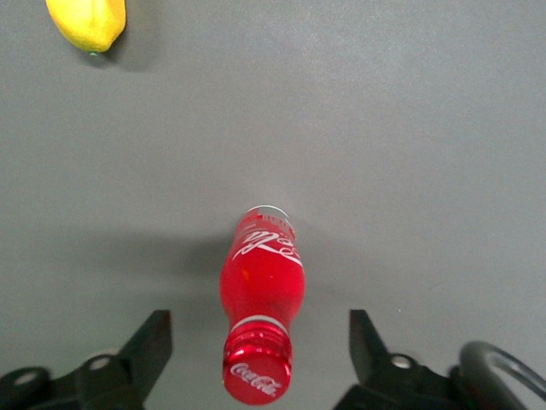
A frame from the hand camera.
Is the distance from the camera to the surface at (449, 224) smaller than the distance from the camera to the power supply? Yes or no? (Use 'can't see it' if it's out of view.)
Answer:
can't see it
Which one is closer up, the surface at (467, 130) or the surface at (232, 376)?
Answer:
The surface at (232, 376)
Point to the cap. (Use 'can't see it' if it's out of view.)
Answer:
(257, 371)
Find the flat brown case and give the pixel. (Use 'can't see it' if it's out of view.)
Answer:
can't see it
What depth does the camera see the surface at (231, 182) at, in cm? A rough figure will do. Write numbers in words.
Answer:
Twenty-nine centimetres
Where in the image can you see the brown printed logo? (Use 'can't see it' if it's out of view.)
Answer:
can't see it
